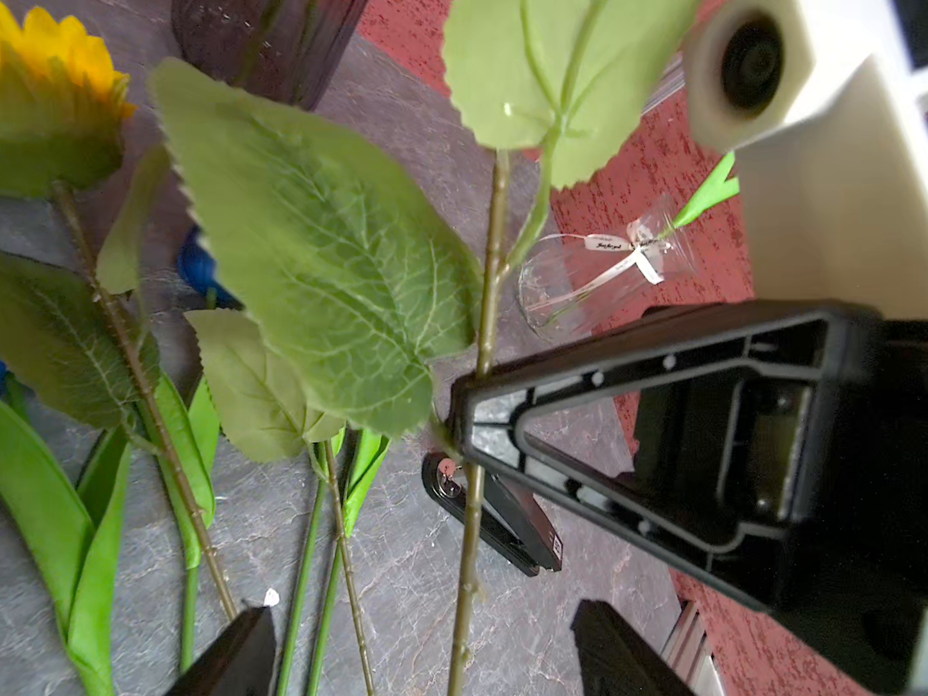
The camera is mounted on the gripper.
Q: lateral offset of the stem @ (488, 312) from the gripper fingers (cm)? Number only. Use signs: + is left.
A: -1.6
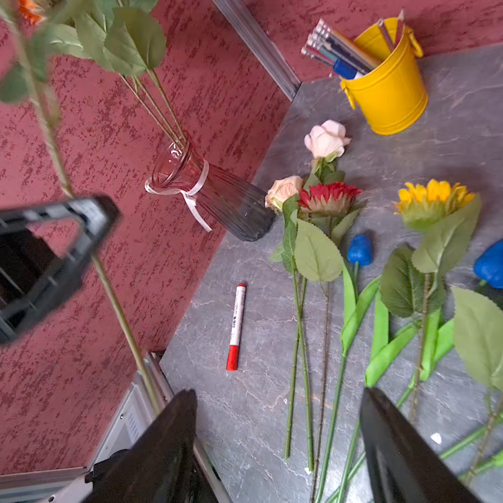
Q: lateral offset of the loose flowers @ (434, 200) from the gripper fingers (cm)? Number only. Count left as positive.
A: -17.3
